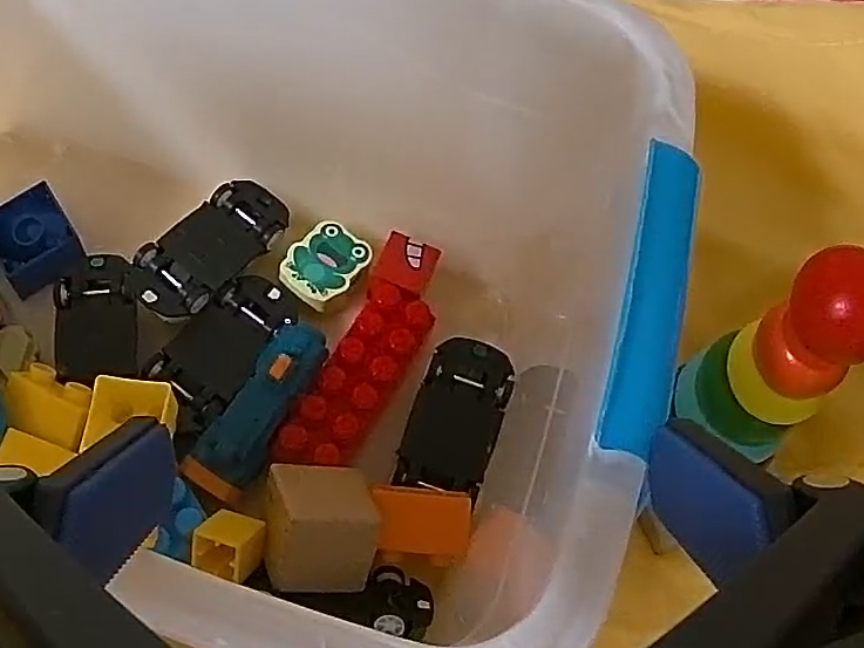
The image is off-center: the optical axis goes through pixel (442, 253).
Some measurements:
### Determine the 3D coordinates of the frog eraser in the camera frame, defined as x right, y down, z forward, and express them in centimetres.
(-3.3, 0.9, 30.4)

